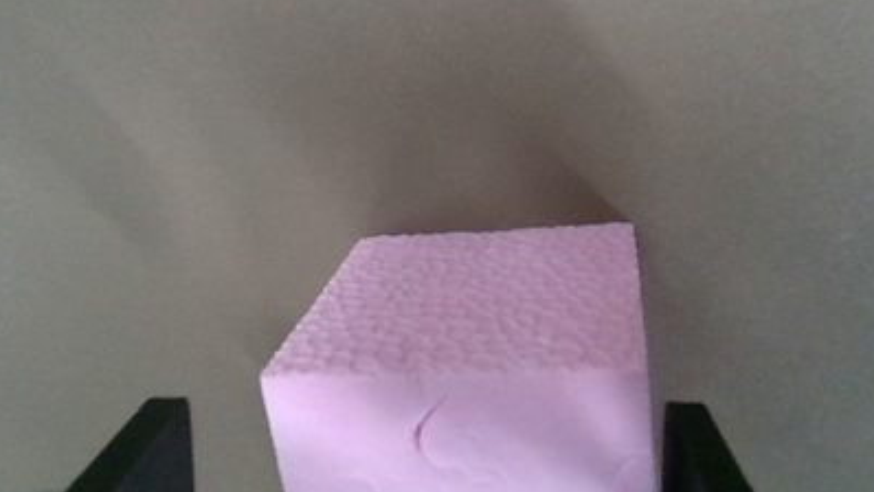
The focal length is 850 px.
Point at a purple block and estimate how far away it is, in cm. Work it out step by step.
Pixel: (455, 396)
Edges: (280, 459), (648, 432)
Apparent size = sqrt((648 - 280)^2 + (459 - 432)^2) = 369 px
Physical size ≈ 5.7 cm
Distance = focal length * physical size / apparent size = 850 * 5.7 / 369 = 13.1 cm
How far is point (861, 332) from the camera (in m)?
0.175
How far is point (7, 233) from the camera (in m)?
0.198
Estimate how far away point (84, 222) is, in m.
0.194
